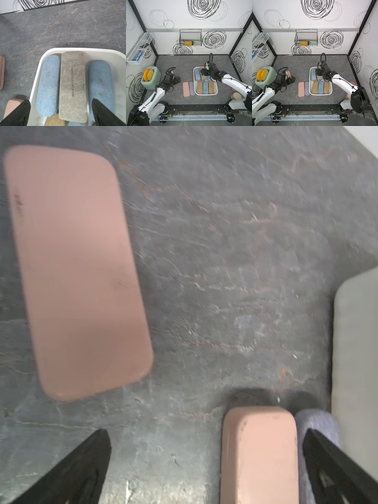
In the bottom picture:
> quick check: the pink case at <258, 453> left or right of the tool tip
right
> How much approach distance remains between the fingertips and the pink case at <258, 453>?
0.050 m
